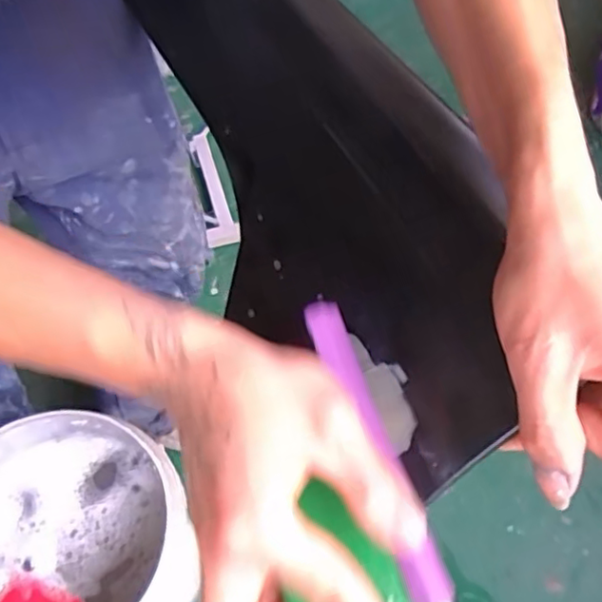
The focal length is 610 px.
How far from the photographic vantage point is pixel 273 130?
38.5cm

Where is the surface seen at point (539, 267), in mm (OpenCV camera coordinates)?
(92, -13, 227)

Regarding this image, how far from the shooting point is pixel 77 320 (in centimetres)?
27.4

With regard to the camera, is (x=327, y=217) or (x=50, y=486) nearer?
(x=327, y=217)

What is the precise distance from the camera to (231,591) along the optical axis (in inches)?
10.00

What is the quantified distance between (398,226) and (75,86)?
362mm

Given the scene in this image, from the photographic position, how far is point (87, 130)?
57.4 centimetres

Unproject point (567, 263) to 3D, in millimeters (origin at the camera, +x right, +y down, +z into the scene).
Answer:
(101, -14, 223)

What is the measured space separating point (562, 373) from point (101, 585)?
71.2 centimetres

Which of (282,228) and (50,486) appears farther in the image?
(50,486)

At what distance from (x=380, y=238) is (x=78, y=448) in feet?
2.190

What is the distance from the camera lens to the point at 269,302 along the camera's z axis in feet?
1.185

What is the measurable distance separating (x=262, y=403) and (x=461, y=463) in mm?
93

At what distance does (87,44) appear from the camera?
0.519 metres

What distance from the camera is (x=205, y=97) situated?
445 mm

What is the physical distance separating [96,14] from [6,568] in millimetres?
642

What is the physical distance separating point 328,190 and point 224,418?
152 millimetres

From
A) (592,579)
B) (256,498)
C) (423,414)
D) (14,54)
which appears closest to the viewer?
(256,498)

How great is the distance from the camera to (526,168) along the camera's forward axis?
24.5 centimetres

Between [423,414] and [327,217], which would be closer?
[423,414]

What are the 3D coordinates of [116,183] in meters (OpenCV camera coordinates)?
(-0.187, -0.121, 0.646)

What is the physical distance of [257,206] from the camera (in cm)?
38.6

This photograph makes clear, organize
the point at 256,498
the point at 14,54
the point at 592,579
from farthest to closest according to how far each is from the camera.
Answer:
the point at 592,579 > the point at 14,54 > the point at 256,498
